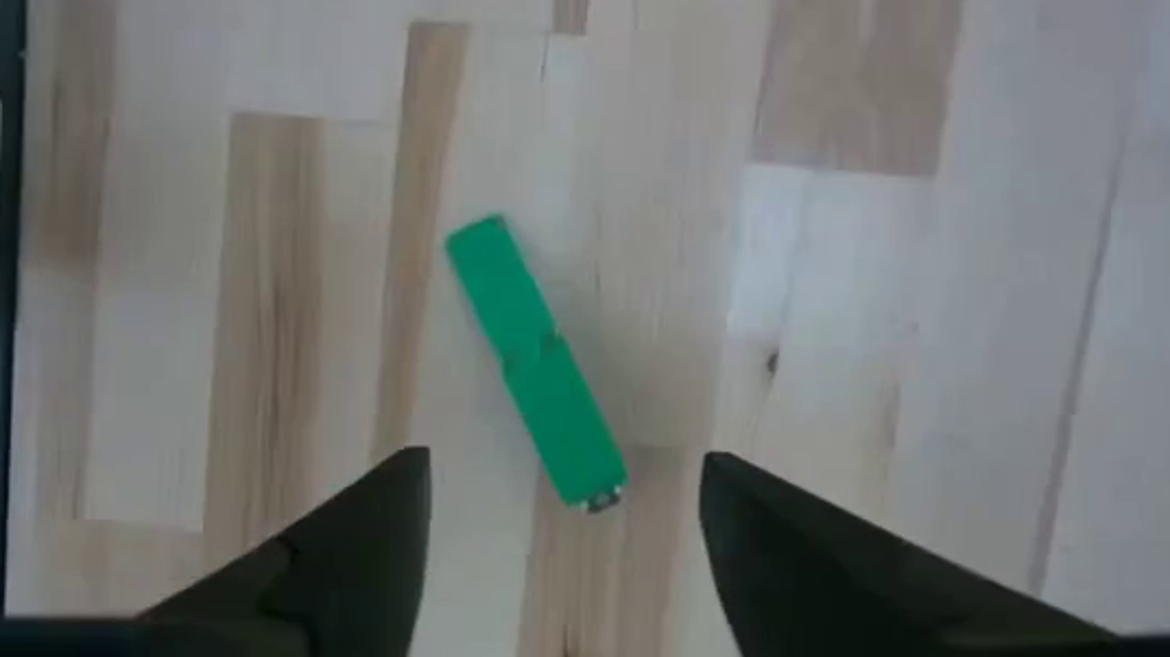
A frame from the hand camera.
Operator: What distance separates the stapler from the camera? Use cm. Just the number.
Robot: 17.3
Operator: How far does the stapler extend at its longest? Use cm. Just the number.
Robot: 7.7
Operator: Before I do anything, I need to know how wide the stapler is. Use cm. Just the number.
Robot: 1.7
